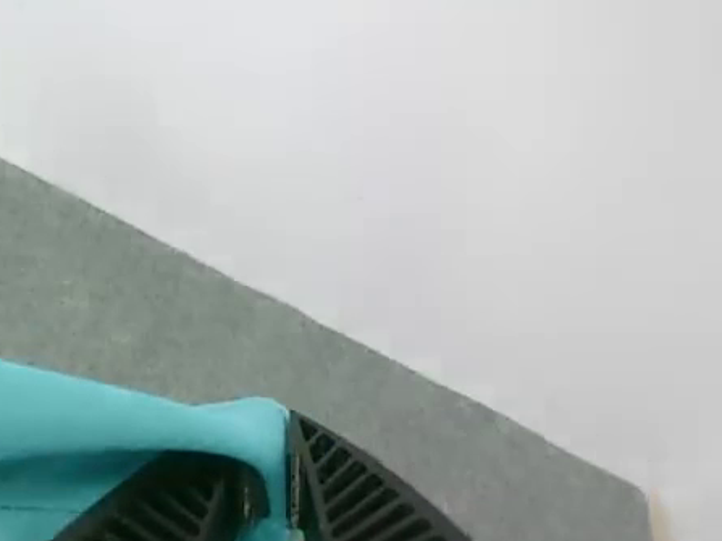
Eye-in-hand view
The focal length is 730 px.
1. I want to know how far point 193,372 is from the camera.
About 519 mm.
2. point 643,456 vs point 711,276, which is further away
Point 643,456 is farther.
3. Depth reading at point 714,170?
Estimated at 513 mm.
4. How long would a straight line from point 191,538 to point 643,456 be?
Approximately 684 mm.
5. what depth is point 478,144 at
Somewhere near 522 mm.
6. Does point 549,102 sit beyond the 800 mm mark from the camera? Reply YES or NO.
NO.
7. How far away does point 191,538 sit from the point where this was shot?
Depth: 97 mm.
